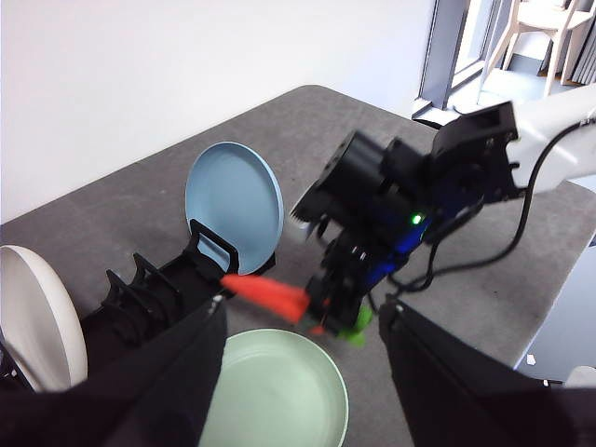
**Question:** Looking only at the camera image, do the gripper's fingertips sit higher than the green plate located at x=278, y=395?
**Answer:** yes

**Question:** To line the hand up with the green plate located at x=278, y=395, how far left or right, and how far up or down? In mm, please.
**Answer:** 32 millimeters to the left, 307 millimeters down

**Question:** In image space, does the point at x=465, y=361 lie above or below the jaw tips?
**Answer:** below

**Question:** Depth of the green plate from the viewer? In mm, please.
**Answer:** 520 millimeters

